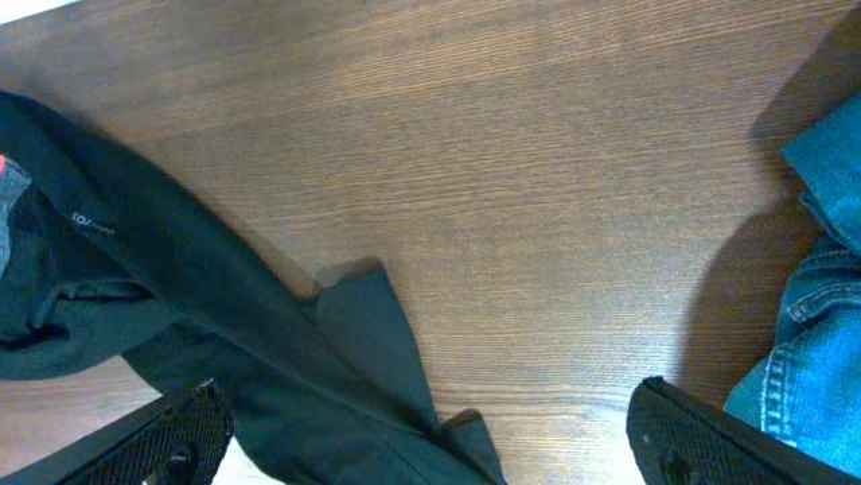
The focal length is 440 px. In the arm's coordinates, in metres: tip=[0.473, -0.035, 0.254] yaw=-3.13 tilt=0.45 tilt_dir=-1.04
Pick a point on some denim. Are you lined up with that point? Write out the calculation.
Denim: pixel (797, 396)
Where the gripper would land: (504, 271)
Gap right in the picture ≈ 0.172 m
Gap up in the picture ≈ -0.060 m
Picture right, in the arm's axes = (cos(yaw), sin(yaw)) = (cos(-3.13), sin(-3.13)) = (-1.000, -0.012)
Picture up, in the arm's axes = (-sin(yaw), cos(yaw)) = (0.012, -1.000)
Move = gap right * picture right + gap up * picture up = 0.172 * (-1.000, -0.012) + (-0.060) * (0.012, -1.000) = (-0.173, 0.058) m
New position = tip + move = (0.473, -0.035) + (-0.173, 0.058) = (0.300, 0.023) m
Length of the move = sqrt((-0.173)^2 + 0.058^2) = 0.182 m
Lined up (within 0.02 m)? 0.182 >= 0.02, so no
